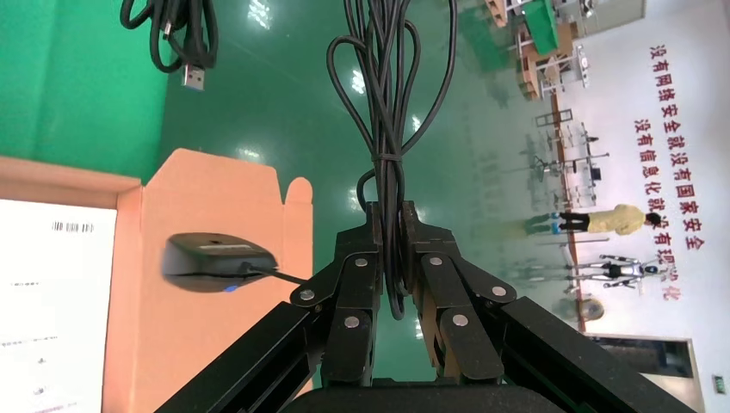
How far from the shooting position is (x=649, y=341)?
8.585ft

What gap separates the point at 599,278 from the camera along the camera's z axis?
2791mm

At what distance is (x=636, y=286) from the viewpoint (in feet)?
8.840

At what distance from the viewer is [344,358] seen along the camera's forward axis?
78mm

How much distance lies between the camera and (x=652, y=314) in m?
2.620

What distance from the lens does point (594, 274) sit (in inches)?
110.65

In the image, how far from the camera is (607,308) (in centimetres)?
276.0

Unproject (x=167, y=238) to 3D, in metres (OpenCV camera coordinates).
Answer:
(-0.198, 0.028, 0.371)

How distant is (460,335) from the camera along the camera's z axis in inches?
3.26

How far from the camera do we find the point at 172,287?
1.214 feet
